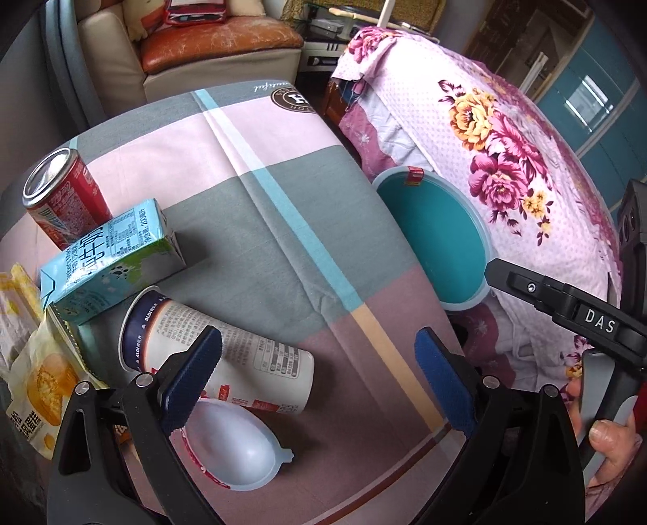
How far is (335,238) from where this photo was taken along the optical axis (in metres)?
0.211

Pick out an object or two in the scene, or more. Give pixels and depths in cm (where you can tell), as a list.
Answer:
- white paper cup (243, 355): 12.0 cm
- blue-green carton (109, 259): 11.5 cm
- clear plastic lid (239, 448)
- red can (61, 194)
- yellow wrapper (37, 384)

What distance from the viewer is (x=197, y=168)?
0.697ft

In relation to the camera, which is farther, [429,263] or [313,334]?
[429,263]

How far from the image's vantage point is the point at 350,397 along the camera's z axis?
0.530 feet

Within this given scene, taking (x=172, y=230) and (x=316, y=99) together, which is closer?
(x=172, y=230)

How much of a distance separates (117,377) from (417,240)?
1.721 feet

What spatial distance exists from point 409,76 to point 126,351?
633mm

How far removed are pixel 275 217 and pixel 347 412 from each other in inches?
6.57

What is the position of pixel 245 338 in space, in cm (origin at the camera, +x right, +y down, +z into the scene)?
(-3.9, 4.2, 12.9)

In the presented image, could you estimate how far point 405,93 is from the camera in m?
0.433

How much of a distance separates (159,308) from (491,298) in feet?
1.896

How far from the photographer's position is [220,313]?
16.7 cm

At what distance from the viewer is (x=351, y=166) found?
251 mm

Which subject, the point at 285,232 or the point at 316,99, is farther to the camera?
the point at 316,99

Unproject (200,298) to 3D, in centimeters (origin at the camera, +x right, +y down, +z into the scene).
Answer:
(-8.5, 2.7, 16.8)

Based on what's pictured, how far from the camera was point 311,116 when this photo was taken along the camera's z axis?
0.913ft

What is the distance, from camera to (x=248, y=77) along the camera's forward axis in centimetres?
75.9
